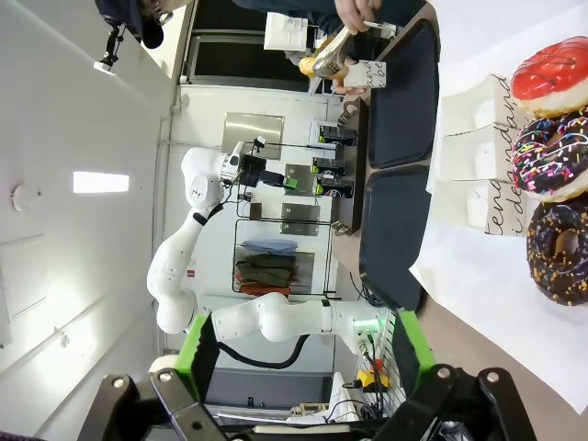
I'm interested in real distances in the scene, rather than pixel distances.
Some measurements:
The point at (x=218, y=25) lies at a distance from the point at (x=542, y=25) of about 401.1 cm.
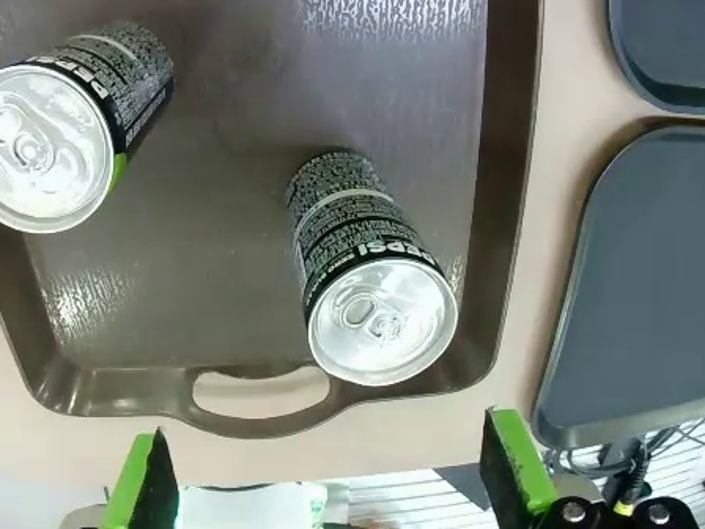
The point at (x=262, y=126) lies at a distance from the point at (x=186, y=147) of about 3.9 cm.
